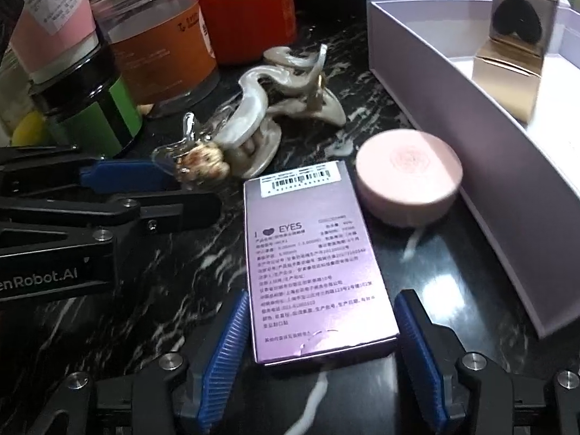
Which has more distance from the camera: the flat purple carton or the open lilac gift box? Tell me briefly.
The flat purple carton lies farther out.

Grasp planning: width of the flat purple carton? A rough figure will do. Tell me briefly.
5 cm, roughly.

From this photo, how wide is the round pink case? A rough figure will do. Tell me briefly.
Somewhere near 5 cm.

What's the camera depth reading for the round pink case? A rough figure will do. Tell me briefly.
Estimated at 14 cm.

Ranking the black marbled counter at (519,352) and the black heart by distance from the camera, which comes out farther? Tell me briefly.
The black heart is deeper.

